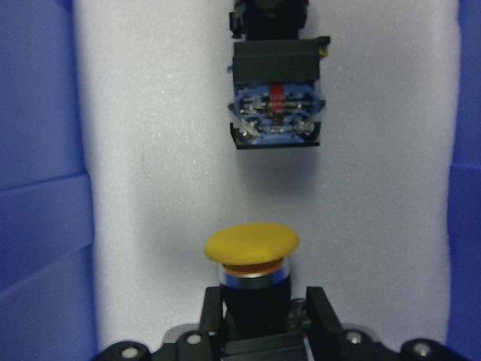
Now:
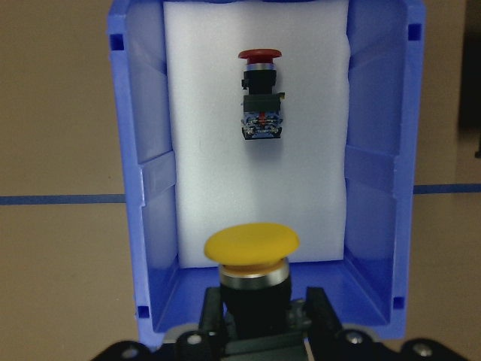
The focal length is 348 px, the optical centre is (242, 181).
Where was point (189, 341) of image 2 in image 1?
on the gripper
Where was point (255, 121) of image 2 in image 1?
[259, 106]
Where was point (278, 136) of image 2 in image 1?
[314, 141]
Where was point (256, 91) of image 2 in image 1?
[263, 36]
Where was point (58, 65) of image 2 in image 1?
out of view
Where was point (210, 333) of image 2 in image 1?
on the gripper
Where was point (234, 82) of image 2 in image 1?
[214, 28]
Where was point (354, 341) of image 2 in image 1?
on the gripper
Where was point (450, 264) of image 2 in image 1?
out of view
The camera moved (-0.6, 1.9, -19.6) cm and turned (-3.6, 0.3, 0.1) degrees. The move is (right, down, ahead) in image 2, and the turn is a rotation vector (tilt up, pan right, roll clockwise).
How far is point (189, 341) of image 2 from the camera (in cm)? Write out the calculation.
Same point in image 1: it moves with the camera, so can't triangulate
Estimated depth ≈ 11.3 cm
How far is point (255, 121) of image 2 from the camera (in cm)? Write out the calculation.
Same point in image 1: (259, 106)
Lens distortion: small
With the camera's turn undone = (259, 106) rotated by (3.6, -0.3, -0.1) degrees = (257, 83)
Shift in y = 83 - 121 = -38 px
Pixels from centre = 83 - 181 = -98 px
Depth = (focal length × move down - pixels from centre × move ahead) / shift = (348 × 1.9 - (-98) × (-19.6)) / (-38) = (661.2 - 1920.8) / (-38) = -1259.6 / (-38) = 33.1 cm
